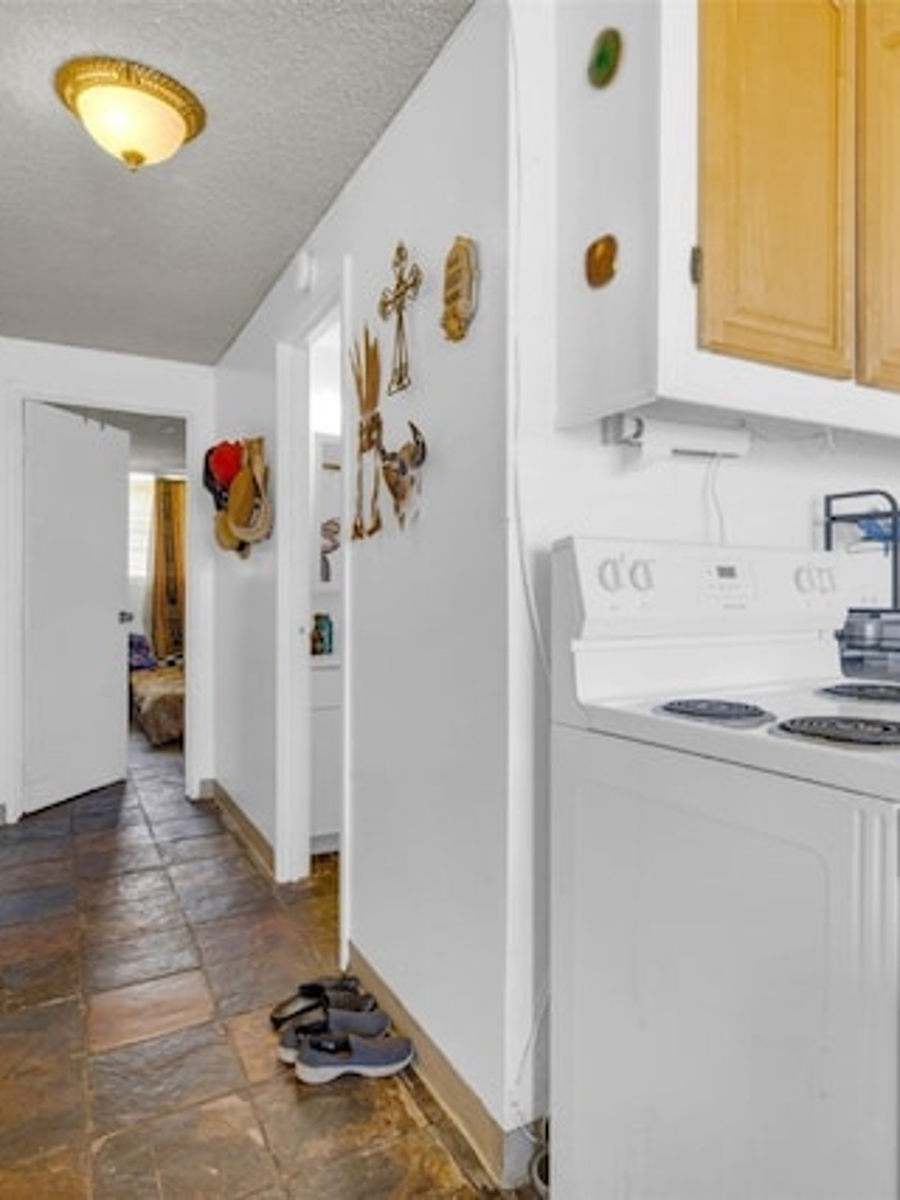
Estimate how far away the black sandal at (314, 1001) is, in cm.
199.3
